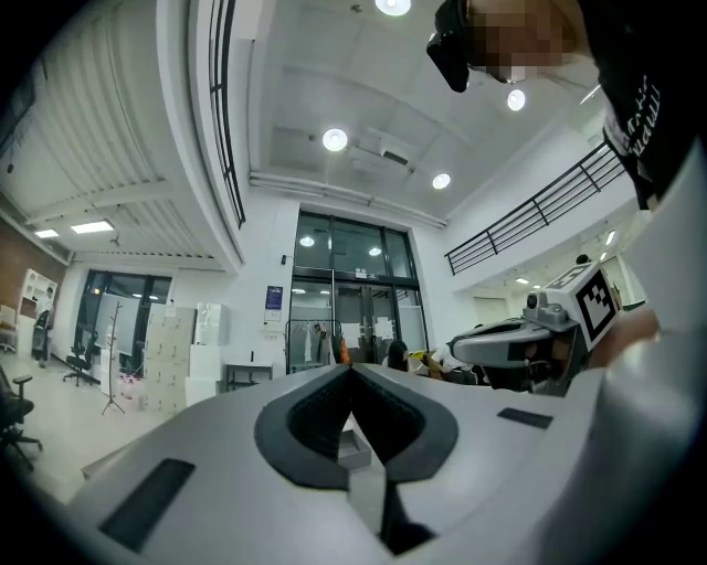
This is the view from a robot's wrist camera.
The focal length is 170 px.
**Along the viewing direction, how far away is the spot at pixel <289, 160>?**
The depth is 385 cm.

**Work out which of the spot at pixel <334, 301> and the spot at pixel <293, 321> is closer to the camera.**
The closer one is the spot at pixel <293, 321>.

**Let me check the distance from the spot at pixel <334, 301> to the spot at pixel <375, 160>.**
The distance is about 355 cm.

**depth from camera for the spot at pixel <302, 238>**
Its depth is about 394 cm.

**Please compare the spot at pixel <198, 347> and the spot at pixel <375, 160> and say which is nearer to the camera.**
The spot at pixel <198, 347> is closest.

